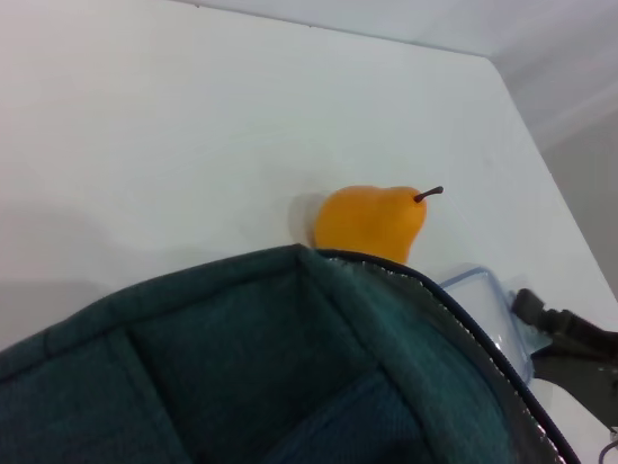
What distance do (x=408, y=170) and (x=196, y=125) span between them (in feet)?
0.785

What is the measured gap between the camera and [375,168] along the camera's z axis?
587mm

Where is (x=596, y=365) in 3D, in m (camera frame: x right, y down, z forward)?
(0.239, 0.112, 0.581)

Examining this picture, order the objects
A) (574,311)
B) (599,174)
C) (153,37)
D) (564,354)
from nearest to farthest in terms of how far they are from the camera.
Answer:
(153,37) → (564,354) → (574,311) → (599,174)

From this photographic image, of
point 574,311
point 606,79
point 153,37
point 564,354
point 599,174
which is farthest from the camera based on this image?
point 599,174

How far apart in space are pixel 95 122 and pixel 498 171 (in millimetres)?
498

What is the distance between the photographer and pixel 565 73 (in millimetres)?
1071

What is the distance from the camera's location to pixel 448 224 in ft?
2.087

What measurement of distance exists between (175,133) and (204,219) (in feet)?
0.194

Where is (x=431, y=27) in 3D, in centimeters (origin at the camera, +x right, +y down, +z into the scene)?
(12.7, -21.1, 72.2)

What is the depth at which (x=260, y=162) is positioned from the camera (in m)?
0.482

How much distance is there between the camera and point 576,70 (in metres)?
1.074

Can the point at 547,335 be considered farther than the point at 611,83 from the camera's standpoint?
No

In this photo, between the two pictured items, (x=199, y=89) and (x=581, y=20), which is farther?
(x=581, y=20)

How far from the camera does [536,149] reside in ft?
2.867

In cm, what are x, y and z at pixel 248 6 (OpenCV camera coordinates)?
(-4.7, -17.4, 53.3)

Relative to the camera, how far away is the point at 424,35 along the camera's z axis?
735mm

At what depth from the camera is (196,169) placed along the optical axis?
0.434 m

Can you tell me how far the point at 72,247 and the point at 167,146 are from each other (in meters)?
0.102

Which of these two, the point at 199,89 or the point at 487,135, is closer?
the point at 199,89

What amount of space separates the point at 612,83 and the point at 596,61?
0.632ft

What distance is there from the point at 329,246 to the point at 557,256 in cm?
41.5

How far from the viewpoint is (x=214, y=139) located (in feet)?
1.502
